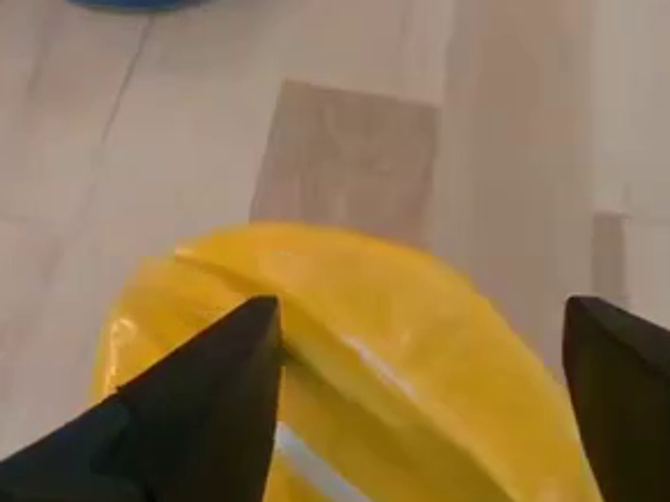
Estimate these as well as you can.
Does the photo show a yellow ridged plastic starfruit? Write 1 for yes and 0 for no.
1
